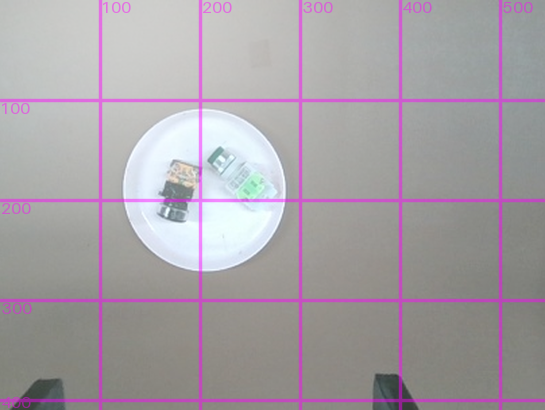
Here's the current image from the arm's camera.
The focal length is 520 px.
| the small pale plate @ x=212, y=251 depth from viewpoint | 618 millimeters |
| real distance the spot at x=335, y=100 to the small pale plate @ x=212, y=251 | 225 millimeters |
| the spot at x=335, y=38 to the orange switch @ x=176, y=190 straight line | 247 millimeters |
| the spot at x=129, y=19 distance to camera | 583 millimeters |
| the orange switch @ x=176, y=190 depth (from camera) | 580 millimeters |
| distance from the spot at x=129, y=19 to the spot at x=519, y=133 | 464 millimeters |
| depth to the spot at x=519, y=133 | 600 millimeters |
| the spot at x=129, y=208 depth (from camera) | 599 millimeters |
